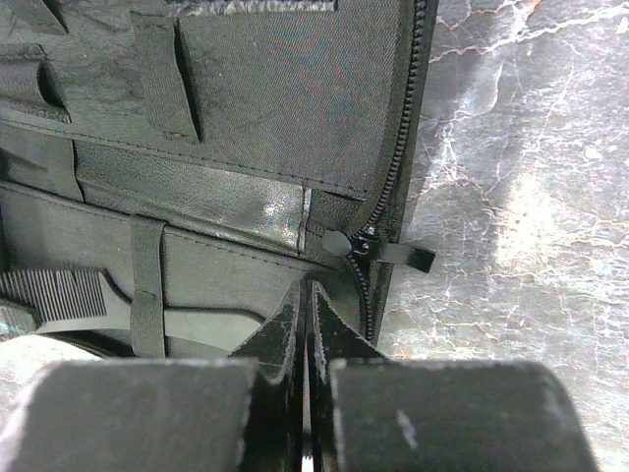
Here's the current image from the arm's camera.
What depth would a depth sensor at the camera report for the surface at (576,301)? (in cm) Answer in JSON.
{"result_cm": 12}
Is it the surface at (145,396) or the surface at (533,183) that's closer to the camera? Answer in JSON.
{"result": "surface at (145,396)"}
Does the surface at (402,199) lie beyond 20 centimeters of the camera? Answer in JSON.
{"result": false}
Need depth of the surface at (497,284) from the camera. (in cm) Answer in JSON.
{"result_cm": 13}
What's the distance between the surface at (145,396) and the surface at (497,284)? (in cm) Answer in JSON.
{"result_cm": 13}
